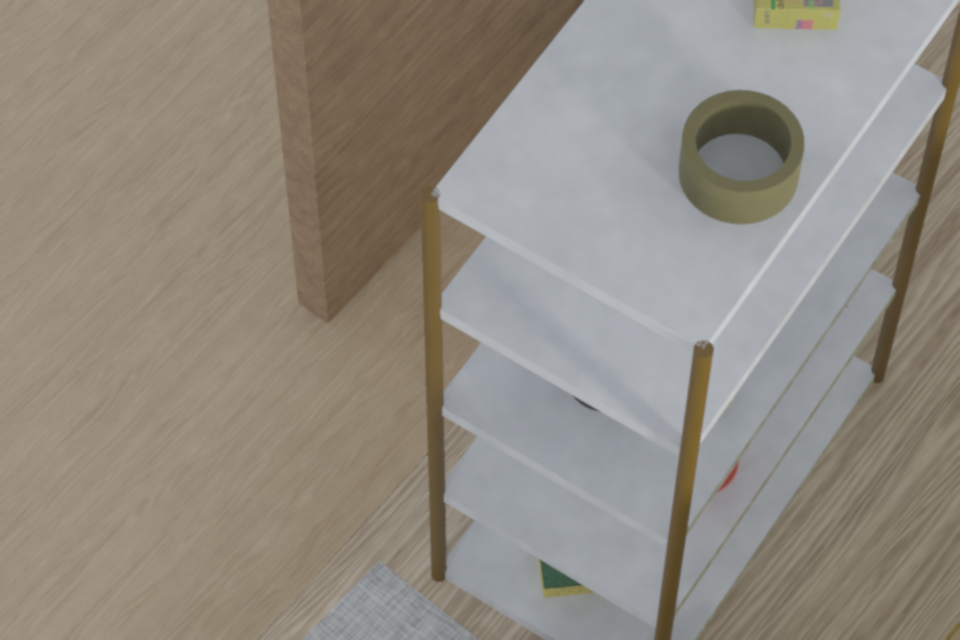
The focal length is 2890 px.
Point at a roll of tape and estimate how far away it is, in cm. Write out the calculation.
Location: (749, 121)
Endpoints: (728, 222), (752, 91)
Size in pixels = √((752 − 728)² + (222 − 91)²) = 133 px
Actual size ≈ 10.7 cm
Depth = focal length × actual size ÷ size in pixels = 2890 × 10.7 ÷ 133 = 232.5 cm
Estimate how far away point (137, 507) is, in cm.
398.5
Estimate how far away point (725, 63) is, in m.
2.388
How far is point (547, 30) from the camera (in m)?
4.172
